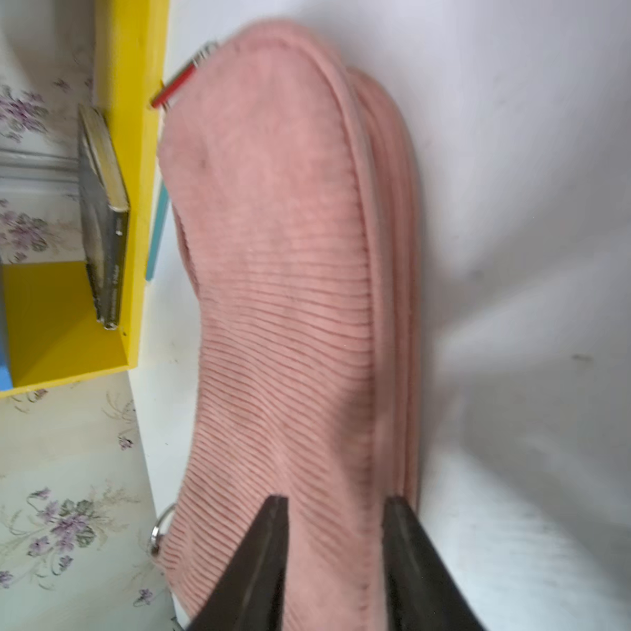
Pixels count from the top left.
Q1. Looking at the image, how far left or right of the fingertips is the pink corduroy bag at column 287, row 163?
A1. 13 mm left

Q2. Along the gripper's pointing direction, how far is the fingertip plane from the pink corduroy bag at column 287, row 163?
A2. approx. 53 mm

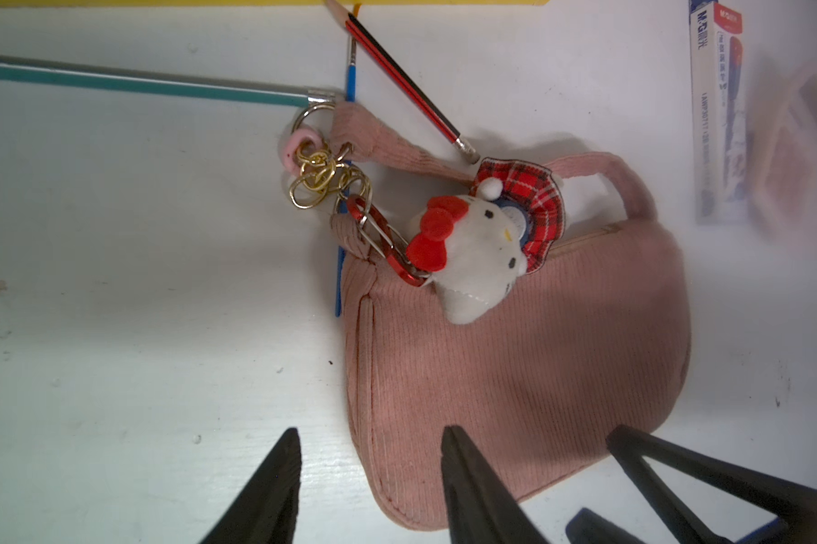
Q3. Looking at the image, how far left or right of the fingertips is the red pencil at column 346, row 18?
A3. 15 mm left

Q4. Along the gripper's pointing direction, how far is the fingertip plane from the red pencil at column 346, row 18?
A4. approx. 137 mm

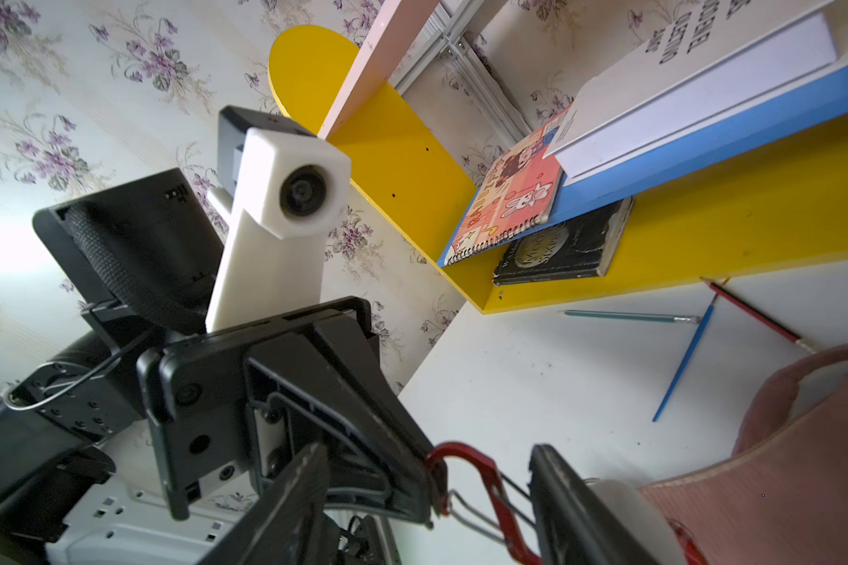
Q5. Looking at the image, how far left or right of the fingertips is the strap at column 765, row 418?
A5. 248 mm right

Q6. Along the gripper's pointing direction, how far is the fingertip plane from the strap at column 765, row 418?
A6. approx. 103 mm

